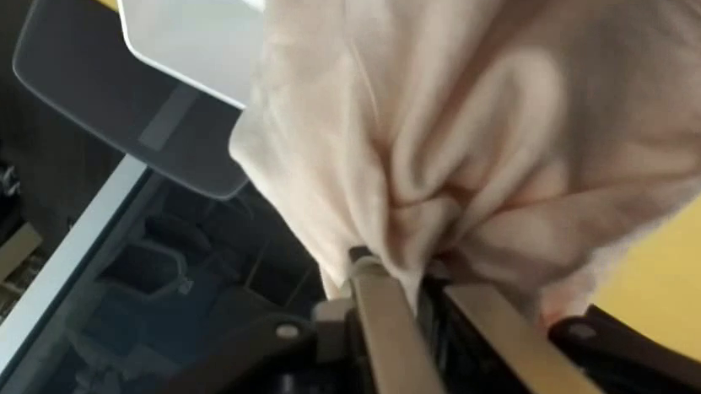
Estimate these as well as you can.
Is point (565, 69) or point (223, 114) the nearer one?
Point (565, 69).

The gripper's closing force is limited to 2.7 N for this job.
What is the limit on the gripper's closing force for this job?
The gripper's closing force is limited to 2.7 N.

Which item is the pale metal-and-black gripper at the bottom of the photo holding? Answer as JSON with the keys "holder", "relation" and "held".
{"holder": "gripper", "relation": "holding", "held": "pale peach-pink cloth"}

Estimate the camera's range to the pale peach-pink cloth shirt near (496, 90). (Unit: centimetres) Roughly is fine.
15 cm.

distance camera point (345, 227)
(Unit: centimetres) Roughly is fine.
16 cm.

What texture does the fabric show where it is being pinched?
gathered folds and wrinkles

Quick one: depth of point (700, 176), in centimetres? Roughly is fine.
16 cm.

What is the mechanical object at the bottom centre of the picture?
a robot gripper

